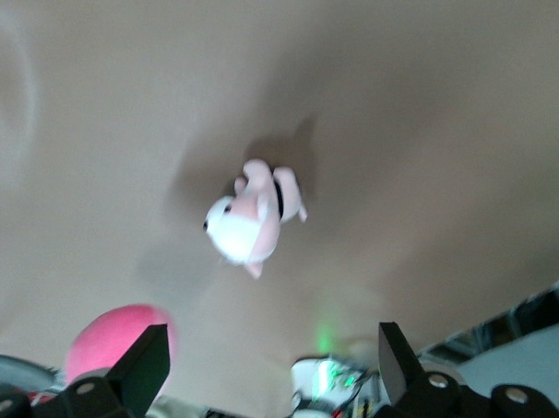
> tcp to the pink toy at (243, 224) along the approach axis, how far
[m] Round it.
0.36 metres
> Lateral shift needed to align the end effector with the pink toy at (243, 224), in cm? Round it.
left 7 centimetres
